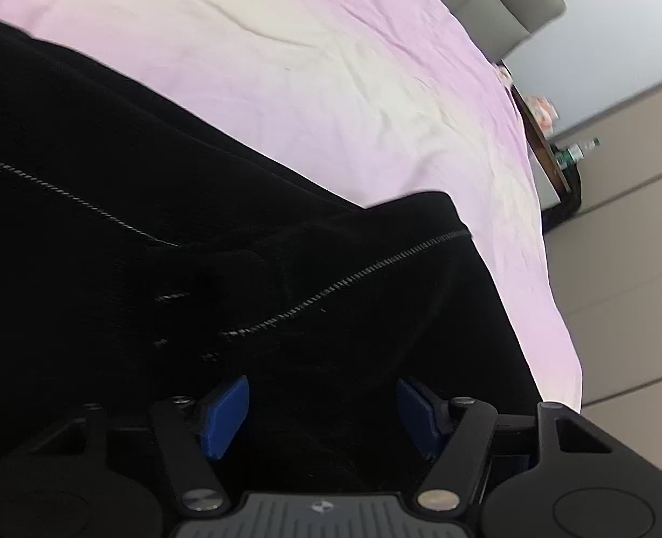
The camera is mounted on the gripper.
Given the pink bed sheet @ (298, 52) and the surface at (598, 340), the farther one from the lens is the surface at (598, 340).
